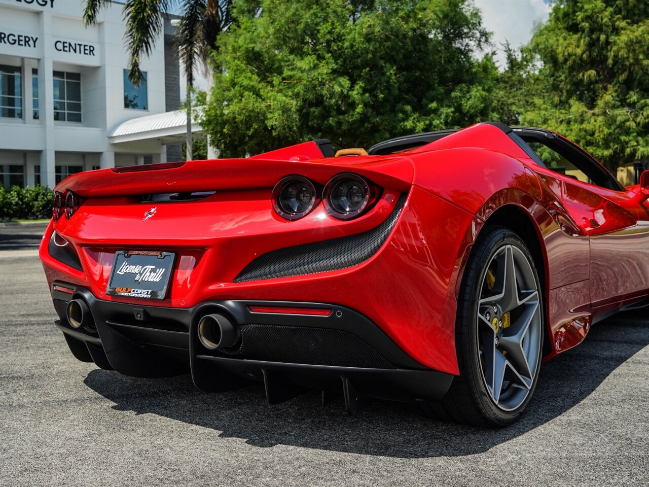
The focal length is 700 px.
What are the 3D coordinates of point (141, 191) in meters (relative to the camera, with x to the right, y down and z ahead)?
(-0.76, -0.22, 2.91)

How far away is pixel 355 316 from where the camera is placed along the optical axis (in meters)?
2.33

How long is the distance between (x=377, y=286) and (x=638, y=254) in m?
2.75

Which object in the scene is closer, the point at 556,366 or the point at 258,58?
the point at 556,366

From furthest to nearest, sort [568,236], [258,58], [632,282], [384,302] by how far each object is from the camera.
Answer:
[258,58], [632,282], [568,236], [384,302]

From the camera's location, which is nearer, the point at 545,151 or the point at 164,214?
the point at 164,214

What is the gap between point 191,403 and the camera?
323cm

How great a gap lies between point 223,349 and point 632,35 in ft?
78.5

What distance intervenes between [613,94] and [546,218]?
22.9 m

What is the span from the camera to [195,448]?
265 cm

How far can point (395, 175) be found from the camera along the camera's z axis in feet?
7.89

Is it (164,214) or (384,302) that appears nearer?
(384,302)

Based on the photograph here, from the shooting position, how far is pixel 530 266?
300 cm

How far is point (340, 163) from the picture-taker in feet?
8.28

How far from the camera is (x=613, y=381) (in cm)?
357

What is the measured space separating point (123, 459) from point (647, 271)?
11.8 ft

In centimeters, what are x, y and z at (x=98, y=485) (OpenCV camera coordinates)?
(-74, 79, 231)

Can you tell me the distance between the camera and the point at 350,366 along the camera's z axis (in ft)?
7.91

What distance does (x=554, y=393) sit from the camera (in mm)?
3316

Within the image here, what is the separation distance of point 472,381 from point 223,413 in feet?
3.73

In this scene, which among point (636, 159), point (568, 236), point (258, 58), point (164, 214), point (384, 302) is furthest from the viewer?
point (636, 159)

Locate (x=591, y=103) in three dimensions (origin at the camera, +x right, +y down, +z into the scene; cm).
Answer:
(954, -498, 2509)

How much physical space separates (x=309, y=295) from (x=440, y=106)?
48.9 feet
